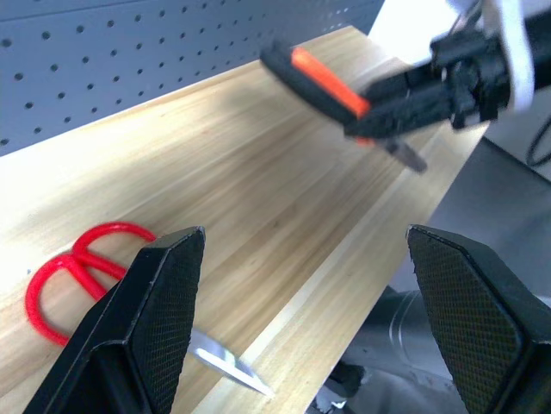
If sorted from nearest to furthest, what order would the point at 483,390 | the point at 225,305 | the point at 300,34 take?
the point at 483,390, the point at 225,305, the point at 300,34

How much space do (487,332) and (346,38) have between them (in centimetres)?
60.6

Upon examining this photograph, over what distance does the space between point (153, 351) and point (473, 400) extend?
0.067m

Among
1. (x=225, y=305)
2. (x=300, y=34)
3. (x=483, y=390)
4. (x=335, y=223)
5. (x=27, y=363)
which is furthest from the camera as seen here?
(x=300, y=34)

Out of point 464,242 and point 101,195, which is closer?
point 464,242

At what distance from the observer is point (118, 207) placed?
0.273m

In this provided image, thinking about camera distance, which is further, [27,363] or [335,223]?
[335,223]

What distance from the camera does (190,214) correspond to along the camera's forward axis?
0.288 m

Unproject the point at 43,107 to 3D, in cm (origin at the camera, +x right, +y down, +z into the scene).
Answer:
(-18.6, -8.2, 27.2)

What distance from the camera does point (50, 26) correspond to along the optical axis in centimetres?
24.2

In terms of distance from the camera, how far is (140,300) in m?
0.065

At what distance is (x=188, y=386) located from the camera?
21.6cm

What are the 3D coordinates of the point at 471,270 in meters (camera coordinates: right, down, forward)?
(0.043, 0.013, 0.073)

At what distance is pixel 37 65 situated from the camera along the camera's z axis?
0.259 m

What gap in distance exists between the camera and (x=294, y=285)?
0.914 ft

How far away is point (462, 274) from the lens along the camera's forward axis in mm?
75

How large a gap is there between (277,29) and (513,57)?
0.361m

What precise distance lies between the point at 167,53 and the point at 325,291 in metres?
0.288

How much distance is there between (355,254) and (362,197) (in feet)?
0.240

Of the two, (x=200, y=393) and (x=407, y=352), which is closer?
(x=200, y=393)

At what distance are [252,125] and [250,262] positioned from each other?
6.55 inches

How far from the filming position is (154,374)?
67mm

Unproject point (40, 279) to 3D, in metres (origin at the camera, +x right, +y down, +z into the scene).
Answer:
(-0.154, 0.047, 0.222)
